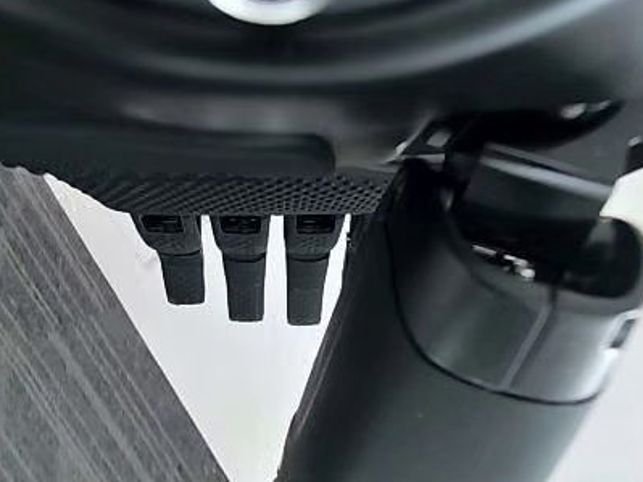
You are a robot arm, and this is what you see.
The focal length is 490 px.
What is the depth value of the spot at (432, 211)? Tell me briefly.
The camera is 53 millimeters from the spot at (432, 211).
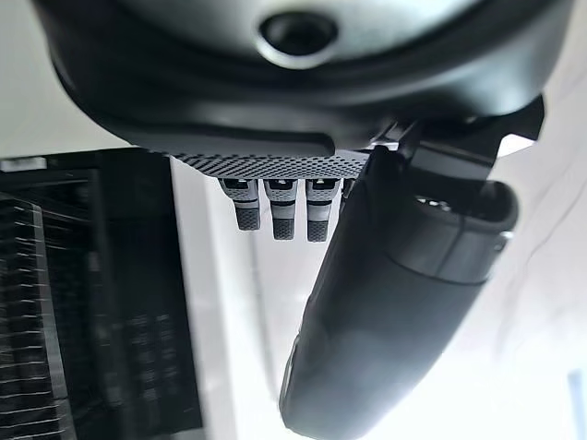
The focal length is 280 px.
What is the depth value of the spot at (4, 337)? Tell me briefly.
The camera is 347 millimeters from the spot at (4, 337).
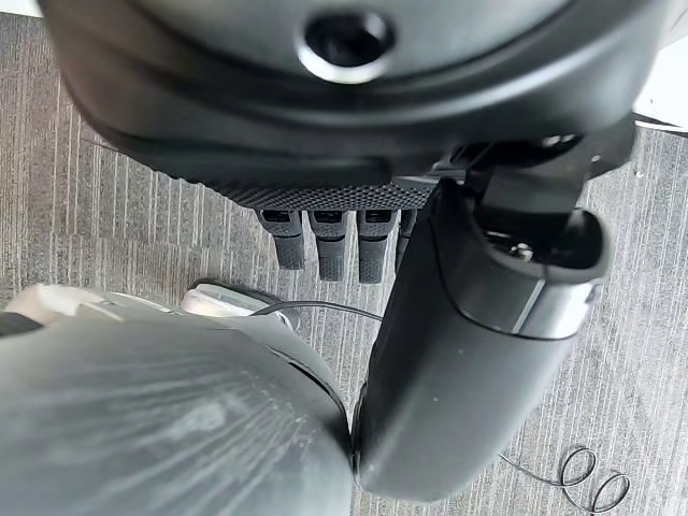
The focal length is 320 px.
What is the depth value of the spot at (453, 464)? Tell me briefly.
The camera is 77 millimeters from the spot at (453, 464).
